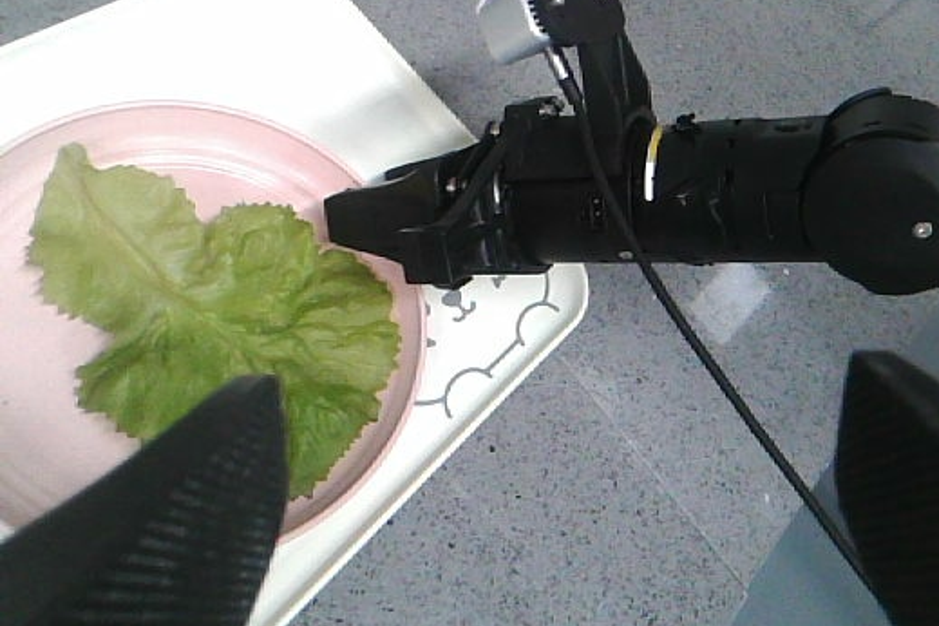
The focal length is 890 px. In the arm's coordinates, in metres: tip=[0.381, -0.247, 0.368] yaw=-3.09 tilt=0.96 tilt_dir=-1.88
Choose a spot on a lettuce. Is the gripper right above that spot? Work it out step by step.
Lettuce: pixel (199, 303)
Going straight down, the gripper lands at: (202, 587)
Error right in the image: about -0.024 m
Error up in the image: about 0.104 m
Image right, in the arm's axes = (cos(yaw), sin(yaw)) = (cos(-3.09), sin(-3.09)) = (-0.999, -0.052)
Image up, in the arm's axes = (-sin(yaw), cos(yaw)) = (0.052, -0.999)
Move = error right * image right + error up * image up = -0.024 * (-0.999, -0.052) + 0.104 * (0.052, -0.999) = (0.029, -0.103) m
Target = tip + move = (0.381, -0.247) + (0.029, -0.103) = (0.410, -0.350) m
Length of the move = sqrt(0.029^2 + (-0.103)^2) = 0.107 m
Lined up (within 0.02 m)? 0.107 >= 0.02, so no
